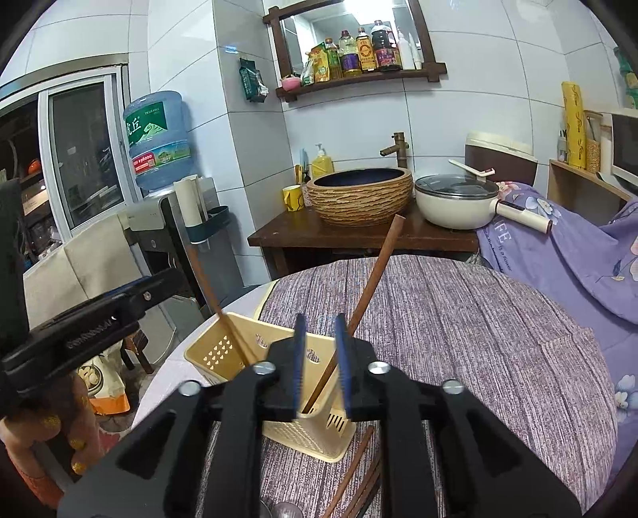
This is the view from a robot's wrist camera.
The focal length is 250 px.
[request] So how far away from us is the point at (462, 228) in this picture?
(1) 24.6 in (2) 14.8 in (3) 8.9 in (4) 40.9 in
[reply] (1)
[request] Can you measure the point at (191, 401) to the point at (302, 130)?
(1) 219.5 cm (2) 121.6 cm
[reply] (2)
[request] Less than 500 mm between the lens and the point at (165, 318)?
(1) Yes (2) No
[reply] (2)
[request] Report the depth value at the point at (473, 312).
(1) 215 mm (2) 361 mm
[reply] (2)
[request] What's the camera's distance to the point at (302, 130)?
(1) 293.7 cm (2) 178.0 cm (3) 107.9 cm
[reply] (3)
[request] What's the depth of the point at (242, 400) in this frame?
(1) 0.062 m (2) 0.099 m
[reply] (1)
